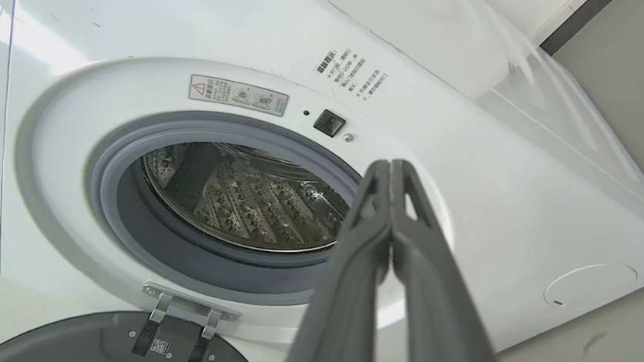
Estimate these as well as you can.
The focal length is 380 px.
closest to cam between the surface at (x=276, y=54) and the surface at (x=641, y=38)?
The surface at (x=276, y=54).
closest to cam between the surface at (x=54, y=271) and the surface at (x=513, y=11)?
The surface at (x=54, y=271).
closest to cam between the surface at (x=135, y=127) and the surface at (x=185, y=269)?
The surface at (x=135, y=127).
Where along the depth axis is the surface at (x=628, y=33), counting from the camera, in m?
Approx. 0.621 m.
